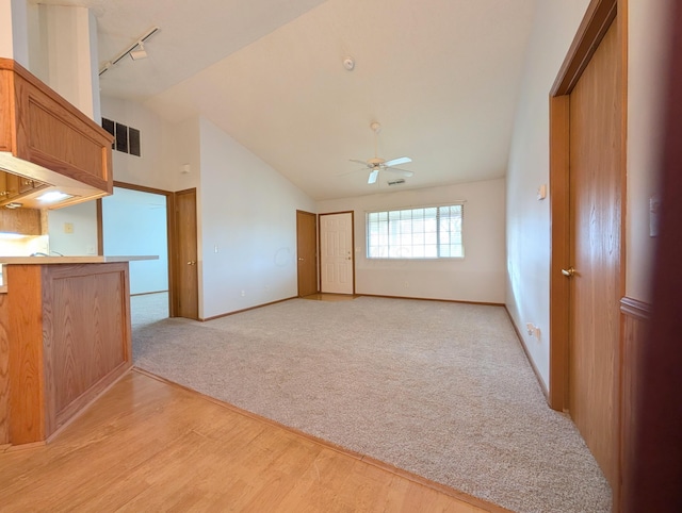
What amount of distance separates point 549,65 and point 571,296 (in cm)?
157

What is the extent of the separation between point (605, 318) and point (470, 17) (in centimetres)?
287

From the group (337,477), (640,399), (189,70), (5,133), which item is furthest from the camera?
(189,70)

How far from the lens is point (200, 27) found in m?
2.76

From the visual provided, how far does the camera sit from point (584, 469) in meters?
1.24

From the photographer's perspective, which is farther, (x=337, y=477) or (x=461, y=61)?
(x=461, y=61)

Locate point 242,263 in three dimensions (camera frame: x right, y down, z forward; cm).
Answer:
(-177, 12, 486)

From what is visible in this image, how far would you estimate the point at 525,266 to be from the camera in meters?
2.68

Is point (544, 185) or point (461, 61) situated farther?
point (461, 61)

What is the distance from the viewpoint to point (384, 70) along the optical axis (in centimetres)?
318

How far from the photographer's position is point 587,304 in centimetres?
143

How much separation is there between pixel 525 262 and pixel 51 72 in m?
4.86

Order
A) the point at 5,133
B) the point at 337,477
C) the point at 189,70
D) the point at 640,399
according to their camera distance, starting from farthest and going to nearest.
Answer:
the point at 189,70
the point at 5,133
the point at 337,477
the point at 640,399

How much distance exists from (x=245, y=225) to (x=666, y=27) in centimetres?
494

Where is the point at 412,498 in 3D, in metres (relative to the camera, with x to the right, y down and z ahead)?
(0.30, 1.00, 1.12)

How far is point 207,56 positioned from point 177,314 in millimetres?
3811

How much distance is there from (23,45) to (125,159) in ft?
7.52

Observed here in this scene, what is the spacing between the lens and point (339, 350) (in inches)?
112

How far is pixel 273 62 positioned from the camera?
3307 mm

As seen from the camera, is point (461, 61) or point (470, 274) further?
point (470, 274)

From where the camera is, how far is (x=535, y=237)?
2.24 metres

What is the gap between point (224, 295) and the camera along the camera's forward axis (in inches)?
178

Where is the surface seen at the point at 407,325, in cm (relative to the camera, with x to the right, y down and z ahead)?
(94, 98, 383)
